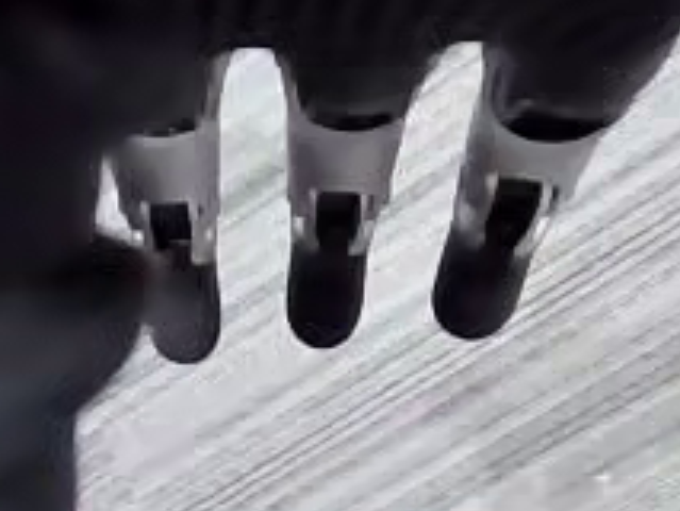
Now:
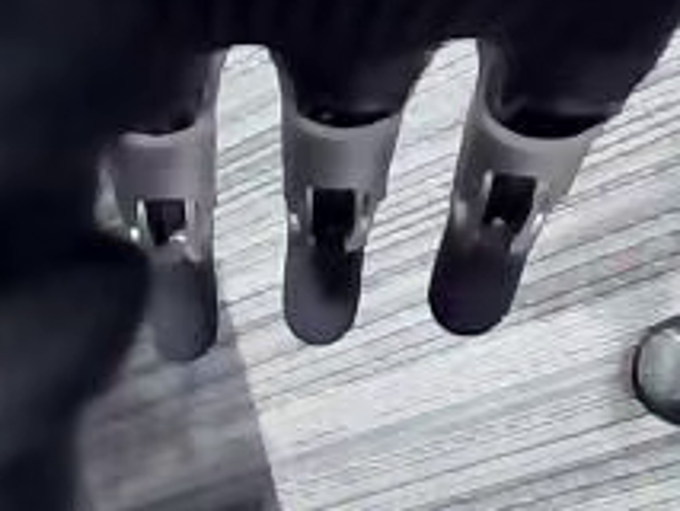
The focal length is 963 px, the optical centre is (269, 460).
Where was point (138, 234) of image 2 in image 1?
on the gripper
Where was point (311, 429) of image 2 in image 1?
out of view
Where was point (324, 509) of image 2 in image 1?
out of view
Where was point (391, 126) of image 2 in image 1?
on the gripper
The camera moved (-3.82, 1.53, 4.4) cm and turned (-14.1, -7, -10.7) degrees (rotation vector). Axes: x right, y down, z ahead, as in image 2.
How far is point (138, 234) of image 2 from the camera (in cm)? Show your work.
Same point in image 1: it moves with the camera, so can't triangulate
Estimated depth ≈ 13.3 cm
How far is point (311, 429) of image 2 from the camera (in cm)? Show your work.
Same point in image 1: out of view, so can't triangulate
Estimated depth ≈ 62.3 cm
